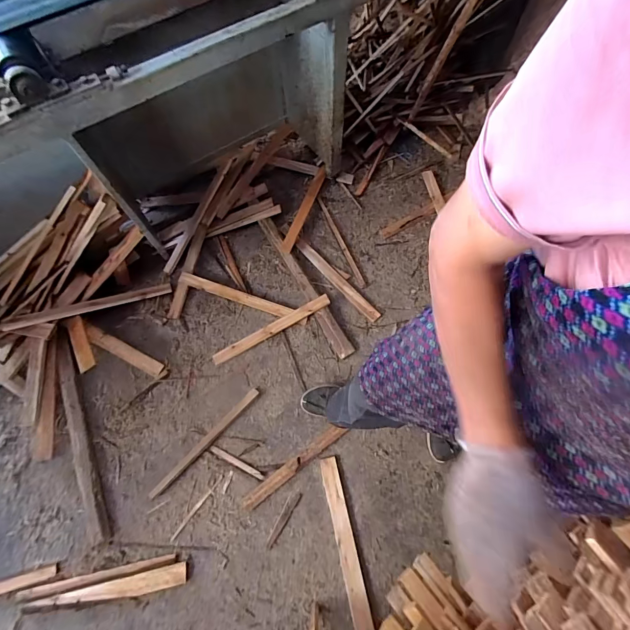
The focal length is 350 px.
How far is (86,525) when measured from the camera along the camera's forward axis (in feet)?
3.739

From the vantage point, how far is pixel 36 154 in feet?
3.599

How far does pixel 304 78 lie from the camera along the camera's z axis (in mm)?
1254

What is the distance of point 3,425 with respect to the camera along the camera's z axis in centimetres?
127.3

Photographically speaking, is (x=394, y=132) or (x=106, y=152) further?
(x=394, y=132)

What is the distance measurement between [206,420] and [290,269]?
0.654 metres

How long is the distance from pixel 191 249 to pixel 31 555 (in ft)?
3.727

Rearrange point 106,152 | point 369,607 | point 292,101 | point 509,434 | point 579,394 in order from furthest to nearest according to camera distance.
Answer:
1. point 292,101
2. point 106,152
3. point 369,607
4. point 509,434
5. point 579,394

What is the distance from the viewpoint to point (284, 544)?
3.715ft

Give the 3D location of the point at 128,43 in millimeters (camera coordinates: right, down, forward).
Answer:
(-477, -697, 870)

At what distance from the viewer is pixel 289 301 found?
1.420 m

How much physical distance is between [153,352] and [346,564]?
3.156ft

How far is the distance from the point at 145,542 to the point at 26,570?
1.170ft

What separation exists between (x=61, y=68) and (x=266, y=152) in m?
0.871

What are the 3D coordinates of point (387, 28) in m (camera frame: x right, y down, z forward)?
(0.336, -1.331, 1.572)

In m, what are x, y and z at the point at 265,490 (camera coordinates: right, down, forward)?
(-0.160, 0.565, 1.172)

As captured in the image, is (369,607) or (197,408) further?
(197,408)

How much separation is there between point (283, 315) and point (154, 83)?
831 millimetres

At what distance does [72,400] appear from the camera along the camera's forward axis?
1.270 m

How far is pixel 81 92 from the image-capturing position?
0.758 metres

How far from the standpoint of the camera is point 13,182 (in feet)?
3.829

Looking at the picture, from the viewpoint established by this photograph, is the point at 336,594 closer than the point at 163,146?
Yes

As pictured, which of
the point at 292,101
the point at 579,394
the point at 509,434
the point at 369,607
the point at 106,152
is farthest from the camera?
the point at 292,101
